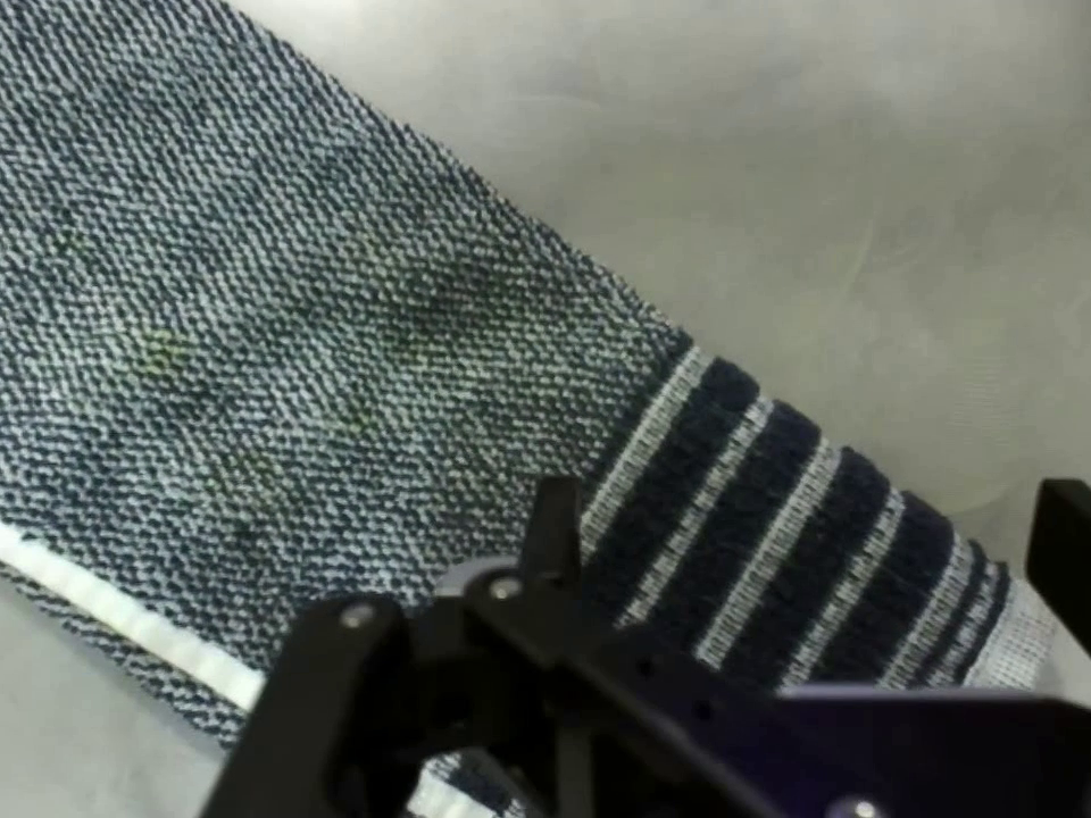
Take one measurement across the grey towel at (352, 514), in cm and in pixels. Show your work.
Real size: about 13.9 cm
Edge pixels: (197, 726), (557, 237)
Size in pixels = sqrt((557 - 197)^2 + (726 - 237)^2) = 607 px
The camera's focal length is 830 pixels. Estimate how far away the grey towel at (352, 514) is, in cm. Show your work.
Distance from the camera = focal length * real size / size in pixels = 830 * 13.9 / 607 = 19.0 cm
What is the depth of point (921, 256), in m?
0.236
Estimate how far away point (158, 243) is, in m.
0.203
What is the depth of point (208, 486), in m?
0.191
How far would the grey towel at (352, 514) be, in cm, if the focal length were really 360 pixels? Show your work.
Distance from the camera = focal length * real size / size in pixels = 360 * 13.9 / 607 = 8.2 cm
